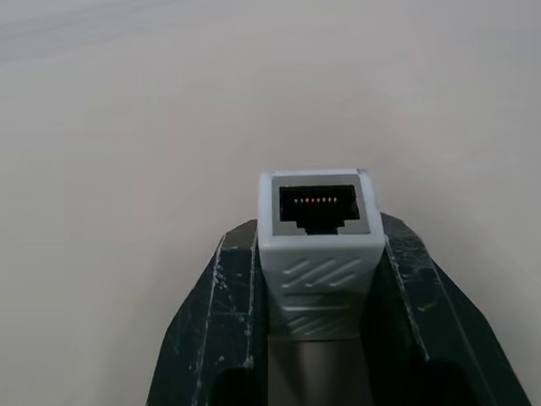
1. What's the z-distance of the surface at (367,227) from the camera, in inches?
2.8 inches.
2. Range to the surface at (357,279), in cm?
7.3 centimeters.
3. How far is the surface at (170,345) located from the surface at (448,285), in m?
0.044 meters.
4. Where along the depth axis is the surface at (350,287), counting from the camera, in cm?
7.5 centimeters.
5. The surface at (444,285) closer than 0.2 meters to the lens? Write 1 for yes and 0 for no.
1
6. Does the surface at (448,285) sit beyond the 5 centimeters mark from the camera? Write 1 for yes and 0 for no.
1
